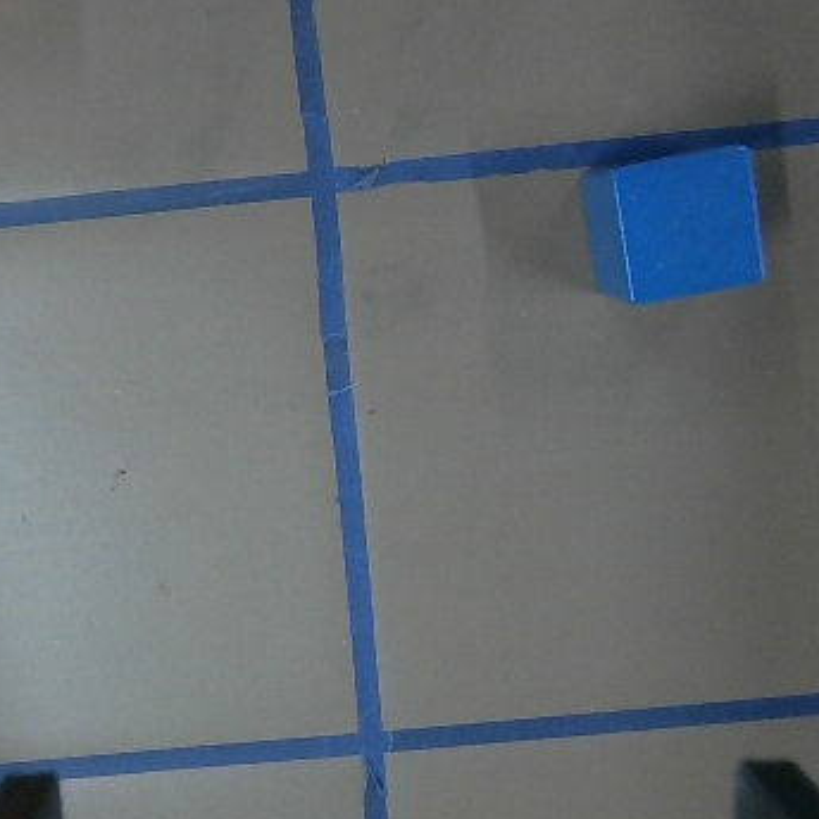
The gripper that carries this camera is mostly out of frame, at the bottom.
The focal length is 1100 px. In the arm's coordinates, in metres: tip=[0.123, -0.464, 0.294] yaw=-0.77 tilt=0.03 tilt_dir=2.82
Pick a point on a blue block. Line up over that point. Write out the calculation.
Blue block: at (672, 224)
Spot straight below the gripper: (359, 457)
Offset right in the picture: about 0.110 m
Offset up in the picture: about 0.091 m
Picture right, in the arm's axes = (cos(yaw), sin(yaw)) = (cos(-0.77), sin(-0.77)) = (0.718, -0.696)
Picture up, in the arm's axes = (-sin(yaw), cos(yaw)) = (0.696, 0.718)
Move = offset right * picture right + offset up * picture up = 0.110 * (0.718, -0.696) + 0.091 * (0.696, 0.718) = (0.142, -0.011) m
Target = tip + move = (0.123, -0.464) + (0.142, -0.011) = (0.265, -0.475) m
Length of the move = sqrt(0.142^2 + (-0.011)^2) = 0.142 m
Lined up before the move (within 0.02 m)? 0.142 >= 0.02, so no
